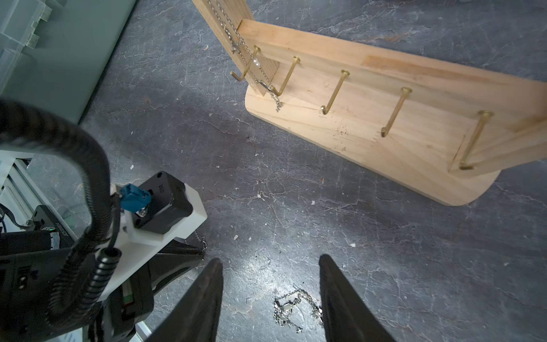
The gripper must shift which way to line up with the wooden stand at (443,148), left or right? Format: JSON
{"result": "right"}
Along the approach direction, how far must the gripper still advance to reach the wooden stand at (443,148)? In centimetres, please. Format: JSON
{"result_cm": 10.0}
